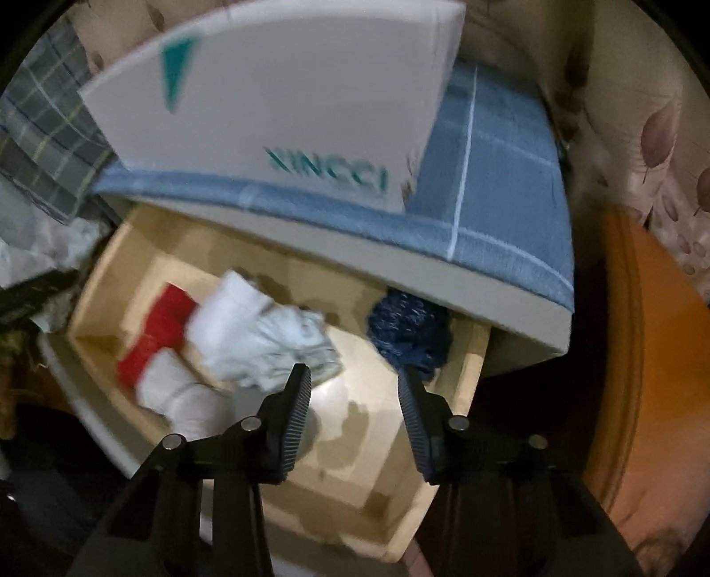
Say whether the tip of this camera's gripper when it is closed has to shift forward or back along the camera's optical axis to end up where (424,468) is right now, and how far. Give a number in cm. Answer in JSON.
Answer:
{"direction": "back", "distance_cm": 6.0}

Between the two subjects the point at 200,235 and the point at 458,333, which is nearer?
the point at 458,333

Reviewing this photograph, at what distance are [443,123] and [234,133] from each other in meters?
0.173

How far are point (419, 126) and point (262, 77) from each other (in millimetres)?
78

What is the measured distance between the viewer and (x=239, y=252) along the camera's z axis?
316 mm

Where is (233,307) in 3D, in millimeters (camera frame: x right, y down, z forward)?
(-113, 4, 243)

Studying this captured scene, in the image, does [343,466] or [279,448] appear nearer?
[279,448]

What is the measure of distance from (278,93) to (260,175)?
0.067m

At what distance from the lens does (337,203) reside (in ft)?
0.506

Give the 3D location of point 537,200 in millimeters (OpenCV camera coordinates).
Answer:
(139, -77, 160)

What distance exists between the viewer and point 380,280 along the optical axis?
148 mm

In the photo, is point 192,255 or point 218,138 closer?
point 218,138

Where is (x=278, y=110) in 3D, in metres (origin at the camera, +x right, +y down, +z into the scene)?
(-0.037, -0.097, 0.110)

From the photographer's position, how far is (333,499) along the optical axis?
0.214m

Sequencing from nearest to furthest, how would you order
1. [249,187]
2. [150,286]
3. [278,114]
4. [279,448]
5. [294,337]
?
[279,448] → [278,114] → [249,187] → [294,337] → [150,286]

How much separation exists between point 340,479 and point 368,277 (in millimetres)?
205

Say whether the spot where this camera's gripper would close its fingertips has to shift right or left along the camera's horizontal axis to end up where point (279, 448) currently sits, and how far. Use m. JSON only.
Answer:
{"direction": "left", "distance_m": 0.022}

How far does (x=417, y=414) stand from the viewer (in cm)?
8.5

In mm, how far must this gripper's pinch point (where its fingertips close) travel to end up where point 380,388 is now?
143

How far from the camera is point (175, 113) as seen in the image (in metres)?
0.115

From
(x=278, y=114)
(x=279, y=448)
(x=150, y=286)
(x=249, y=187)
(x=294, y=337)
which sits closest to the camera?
(x=279, y=448)

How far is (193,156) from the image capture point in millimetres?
154

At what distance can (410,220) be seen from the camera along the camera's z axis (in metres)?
0.149

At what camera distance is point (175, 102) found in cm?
10.6

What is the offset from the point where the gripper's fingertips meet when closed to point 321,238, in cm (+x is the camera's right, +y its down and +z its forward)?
(-1.8, -7.3, 2.3)

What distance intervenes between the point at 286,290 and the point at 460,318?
18.6 cm

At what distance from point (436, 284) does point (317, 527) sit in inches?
7.73
